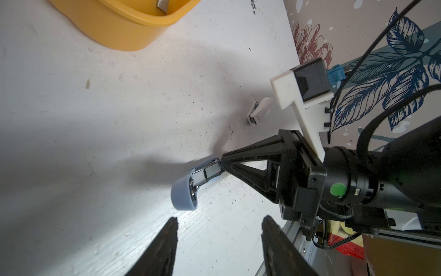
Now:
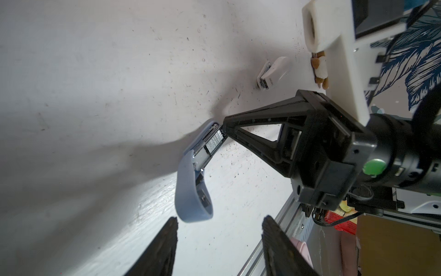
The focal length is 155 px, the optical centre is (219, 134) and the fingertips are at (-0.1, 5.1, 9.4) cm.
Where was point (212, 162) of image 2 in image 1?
[211, 189]
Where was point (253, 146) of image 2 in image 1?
[246, 178]
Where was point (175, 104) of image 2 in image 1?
[181, 146]
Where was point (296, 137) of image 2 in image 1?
[277, 170]
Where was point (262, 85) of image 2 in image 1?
[251, 121]
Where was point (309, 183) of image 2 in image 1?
[289, 204]
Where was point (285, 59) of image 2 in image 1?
[268, 100]
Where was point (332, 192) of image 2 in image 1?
[306, 212]
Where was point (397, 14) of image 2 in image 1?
[326, 87]
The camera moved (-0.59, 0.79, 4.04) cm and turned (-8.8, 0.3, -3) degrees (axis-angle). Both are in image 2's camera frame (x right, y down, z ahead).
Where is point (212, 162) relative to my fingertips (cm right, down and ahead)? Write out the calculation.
Match in image 1: (211, 189)
Lens distortion: small
Corrected for the turn = (211, 189) rotated by (8.8, -0.3, 3) degrees = (208, 163)
Disparity in x = 208 - 212 = -4 px, too small to triangulate
Depth ~ 17.4 cm
Right of the camera ~ -0.8 cm
Down from the camera ~ 2.9 cm
Offset = (right, down, depth) - fingertips = (-0.8, 2.9, 17.4) - (-0.1, 5.1, 9.4) = (-0.7, -2.2, 8.0) cm
Between the fingers? no
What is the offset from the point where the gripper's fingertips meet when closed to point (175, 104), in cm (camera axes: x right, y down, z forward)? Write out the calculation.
Match in image 1: (181, 146)
Lens distortion: small, but non-square pixels can throw off triangulation
Depth ~ 14.2 cm
Right of the camera ~ -4.0 cm
Down from the camera ~ -2.5 cm
Offset = (right, down, depth) - fingertips = (-4.0, -2.5, 14.2) - (-0.1, 5.1, 9.4) = (-3.9, -7.6, 4.8) cm
Between the fingers? no
